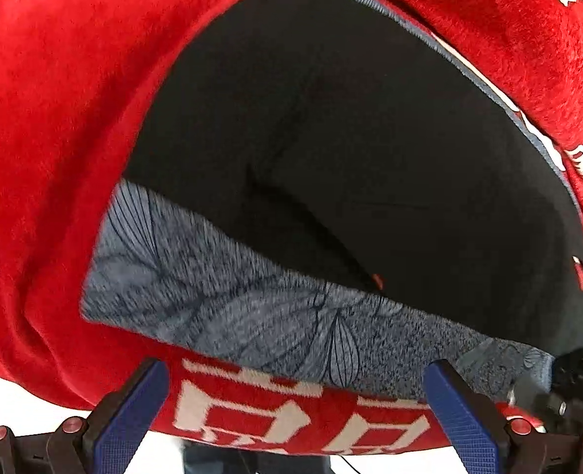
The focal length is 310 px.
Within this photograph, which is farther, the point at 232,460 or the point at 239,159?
the point at 232,460

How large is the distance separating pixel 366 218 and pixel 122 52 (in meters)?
0.195

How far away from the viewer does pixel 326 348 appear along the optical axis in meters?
0.140

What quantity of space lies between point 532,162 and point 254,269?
385 millimetres

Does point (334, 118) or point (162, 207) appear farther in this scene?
point (334, 118)

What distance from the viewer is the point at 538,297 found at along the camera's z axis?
0.748 ft

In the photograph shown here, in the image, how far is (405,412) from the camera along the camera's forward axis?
0.182 metres

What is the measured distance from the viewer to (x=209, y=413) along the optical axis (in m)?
0.155

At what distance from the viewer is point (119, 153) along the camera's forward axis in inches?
5.94

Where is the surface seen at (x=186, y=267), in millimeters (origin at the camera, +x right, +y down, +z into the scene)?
(-45, 12, 124)

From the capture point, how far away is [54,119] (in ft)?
0.427

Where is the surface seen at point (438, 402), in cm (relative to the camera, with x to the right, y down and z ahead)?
(5.2, 5.6, 8.6)

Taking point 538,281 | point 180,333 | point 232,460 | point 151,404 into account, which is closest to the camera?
point 151,404

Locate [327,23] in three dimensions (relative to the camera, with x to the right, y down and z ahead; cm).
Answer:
(2.8, -17.0, 19.6)

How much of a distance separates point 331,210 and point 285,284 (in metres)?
0.043

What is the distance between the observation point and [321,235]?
0.477 ft

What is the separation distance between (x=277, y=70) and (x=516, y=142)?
313 mm

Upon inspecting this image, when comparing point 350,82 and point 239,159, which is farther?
point 350,82

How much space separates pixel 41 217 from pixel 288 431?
198 millimetres

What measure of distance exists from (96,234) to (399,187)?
0.171 meters

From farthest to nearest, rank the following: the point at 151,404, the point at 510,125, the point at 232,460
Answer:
the point at 232,460 > the point at 510,125 > the point at 151,404

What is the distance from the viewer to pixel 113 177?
0.481 feet

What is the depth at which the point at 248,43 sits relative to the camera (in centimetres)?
15.7
